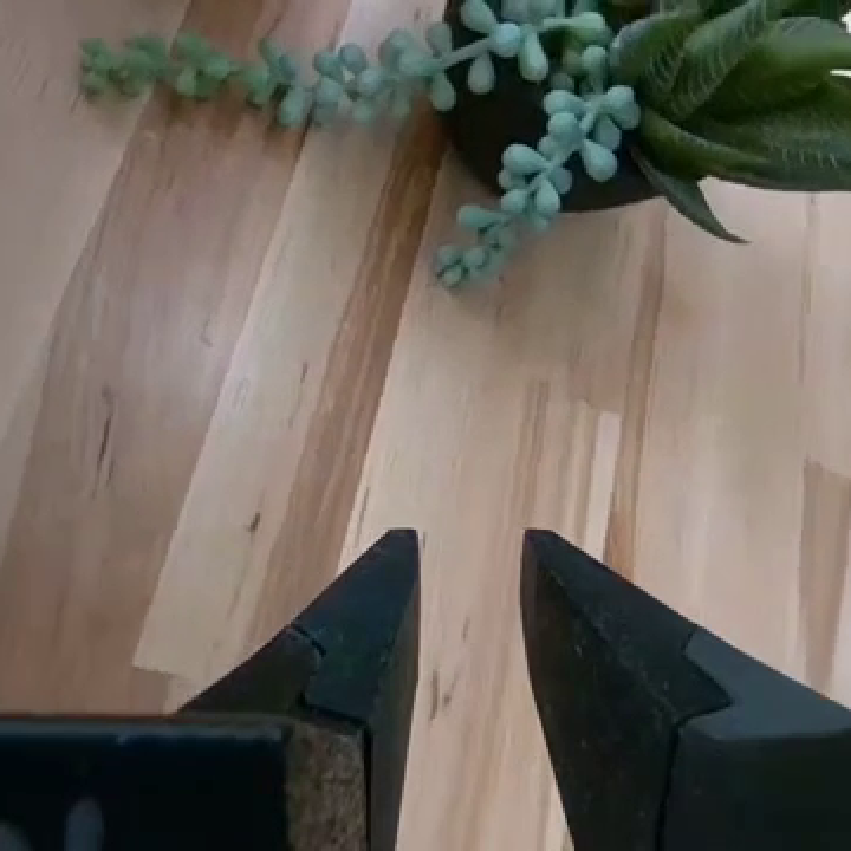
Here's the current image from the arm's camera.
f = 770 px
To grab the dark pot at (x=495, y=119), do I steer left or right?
Right.
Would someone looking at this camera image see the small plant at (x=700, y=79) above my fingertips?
Yes.
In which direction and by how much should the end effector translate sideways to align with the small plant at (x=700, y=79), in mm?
59 mm right.
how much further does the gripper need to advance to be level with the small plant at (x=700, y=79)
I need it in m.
Approximately 0.102 m.
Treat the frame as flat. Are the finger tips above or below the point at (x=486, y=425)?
Below.
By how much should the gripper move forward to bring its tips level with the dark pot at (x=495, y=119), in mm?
Approximately 143 mm.
